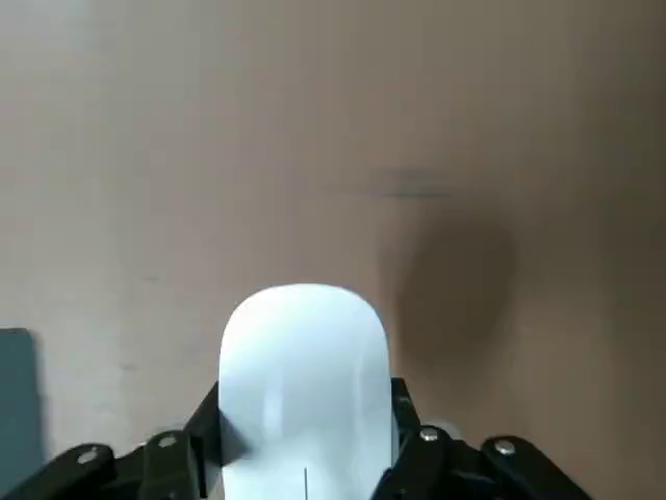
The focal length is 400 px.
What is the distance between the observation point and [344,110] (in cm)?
24.2

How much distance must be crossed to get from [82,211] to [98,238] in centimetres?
1.9

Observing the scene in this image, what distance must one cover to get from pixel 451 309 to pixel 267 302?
0.463 feet

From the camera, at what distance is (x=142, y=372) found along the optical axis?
0.251 metres

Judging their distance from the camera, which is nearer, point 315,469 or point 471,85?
point 315,469

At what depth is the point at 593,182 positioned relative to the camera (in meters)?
0.235

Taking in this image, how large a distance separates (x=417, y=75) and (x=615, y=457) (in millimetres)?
255

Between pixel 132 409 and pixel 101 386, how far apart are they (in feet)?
0.081

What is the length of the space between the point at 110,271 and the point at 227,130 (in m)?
0.114

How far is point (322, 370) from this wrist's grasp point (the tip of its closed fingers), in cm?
2.7

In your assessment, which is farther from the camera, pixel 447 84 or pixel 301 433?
pixel 447 84

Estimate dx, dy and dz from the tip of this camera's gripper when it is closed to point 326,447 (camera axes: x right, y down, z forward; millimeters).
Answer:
(6, 11, -22)

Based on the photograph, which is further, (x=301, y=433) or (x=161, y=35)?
(x=161, y=35)

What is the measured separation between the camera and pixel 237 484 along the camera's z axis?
0.134 metres

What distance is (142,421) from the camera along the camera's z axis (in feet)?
0.826

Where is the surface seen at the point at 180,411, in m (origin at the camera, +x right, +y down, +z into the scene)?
(-0.096, 0.100, 0.250)

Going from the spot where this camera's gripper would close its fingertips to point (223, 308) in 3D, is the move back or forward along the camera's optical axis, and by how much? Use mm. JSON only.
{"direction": "forward", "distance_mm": 92}

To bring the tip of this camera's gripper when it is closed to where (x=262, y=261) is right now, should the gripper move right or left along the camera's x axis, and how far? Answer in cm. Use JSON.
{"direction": "left", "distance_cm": 3.5}

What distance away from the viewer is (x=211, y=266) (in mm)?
248

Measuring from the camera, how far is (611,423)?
9.33 inches

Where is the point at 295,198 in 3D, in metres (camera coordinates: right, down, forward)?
(-0.024, -0.032, 0.244)

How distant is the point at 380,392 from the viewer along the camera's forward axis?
135 mm

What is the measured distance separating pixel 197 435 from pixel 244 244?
14.8 centimetres

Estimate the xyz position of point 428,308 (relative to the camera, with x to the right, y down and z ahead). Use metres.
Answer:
(0.056, 0.034, 0.242)

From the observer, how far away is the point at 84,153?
250mm
